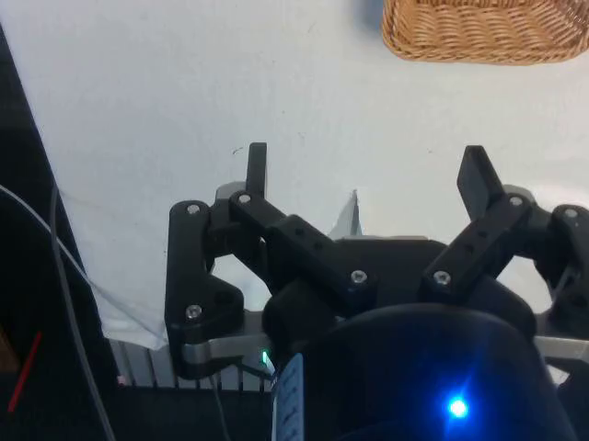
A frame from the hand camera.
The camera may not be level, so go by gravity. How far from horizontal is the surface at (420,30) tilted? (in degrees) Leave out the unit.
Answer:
73
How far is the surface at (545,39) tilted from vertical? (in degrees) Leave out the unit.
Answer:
19
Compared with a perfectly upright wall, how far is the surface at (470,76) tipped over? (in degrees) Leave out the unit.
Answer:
90
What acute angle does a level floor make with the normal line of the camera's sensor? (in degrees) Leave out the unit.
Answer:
46
